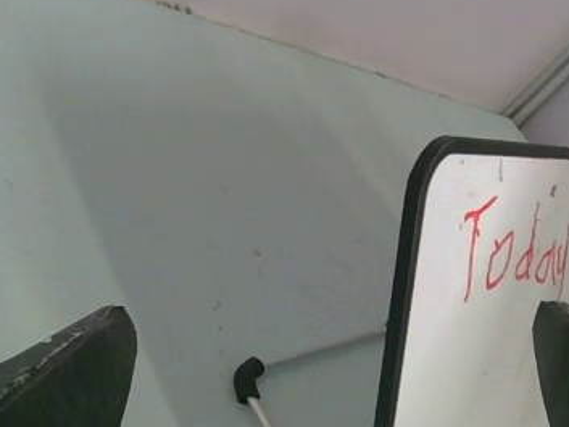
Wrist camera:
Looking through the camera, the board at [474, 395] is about 27.3 cm away.
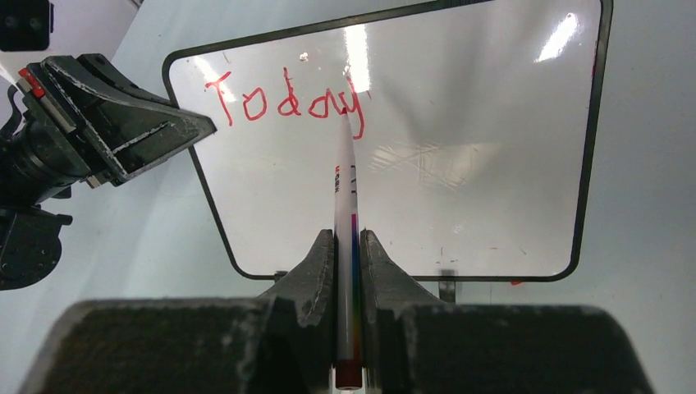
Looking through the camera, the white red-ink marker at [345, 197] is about 14.9 cm away.
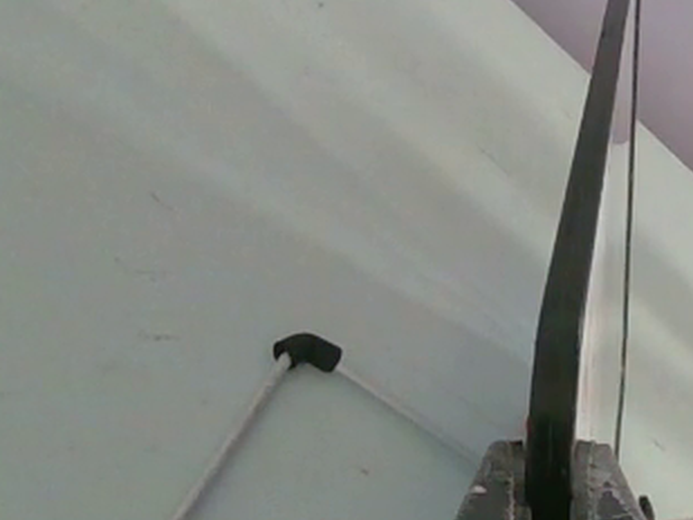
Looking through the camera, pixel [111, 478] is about 29.6 cm away.
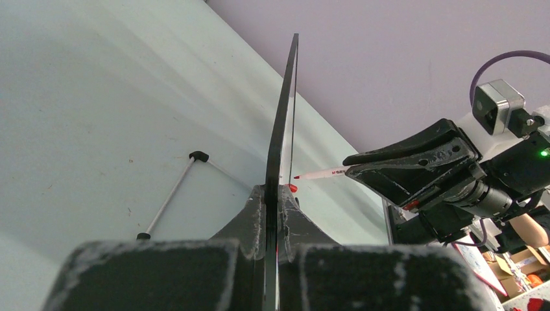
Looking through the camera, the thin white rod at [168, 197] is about 28.9 cm away.
